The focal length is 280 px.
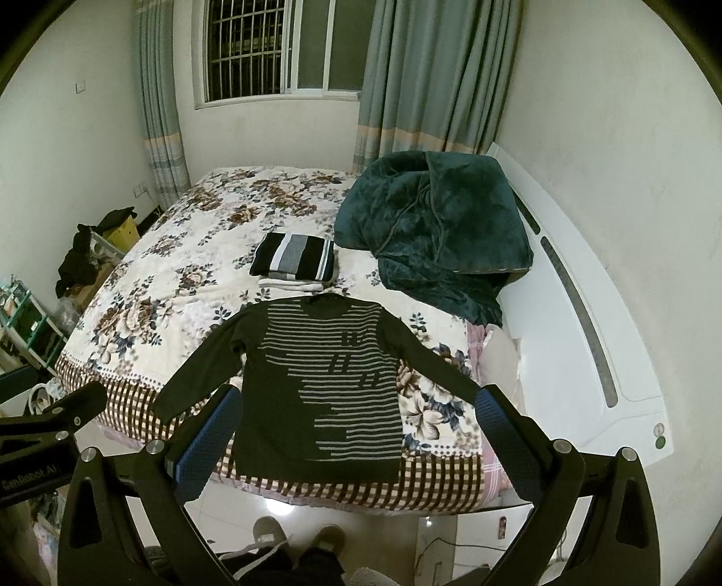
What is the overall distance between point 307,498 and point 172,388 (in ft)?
1.784

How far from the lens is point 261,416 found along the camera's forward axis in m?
0.727

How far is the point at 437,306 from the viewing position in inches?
41.38

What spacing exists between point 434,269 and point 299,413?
721mm

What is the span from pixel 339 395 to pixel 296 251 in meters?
0.563

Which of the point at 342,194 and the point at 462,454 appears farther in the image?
the point at 342,194

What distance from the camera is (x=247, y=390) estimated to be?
0.773 meters

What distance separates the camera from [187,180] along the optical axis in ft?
6.970

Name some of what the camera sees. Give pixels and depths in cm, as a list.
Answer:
- bed (149,289): 97.9 cm

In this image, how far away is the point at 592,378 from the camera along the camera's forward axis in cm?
59.0

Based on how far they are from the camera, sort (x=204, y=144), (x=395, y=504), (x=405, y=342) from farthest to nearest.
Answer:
(x=204, y=144) → (x=405, y=342) → (x=395, y=504)

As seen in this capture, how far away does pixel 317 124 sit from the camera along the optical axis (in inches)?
65.62

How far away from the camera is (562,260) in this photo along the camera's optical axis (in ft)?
2.651

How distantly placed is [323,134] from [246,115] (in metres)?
0.681

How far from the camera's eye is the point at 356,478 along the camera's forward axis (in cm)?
66.1

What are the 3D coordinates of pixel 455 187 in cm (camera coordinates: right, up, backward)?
(40.7, 49.0, -104.8)

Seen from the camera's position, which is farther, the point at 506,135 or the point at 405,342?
the point at 506,135

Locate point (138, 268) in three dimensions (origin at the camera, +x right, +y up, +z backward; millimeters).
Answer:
(-1095, 179, -1057)
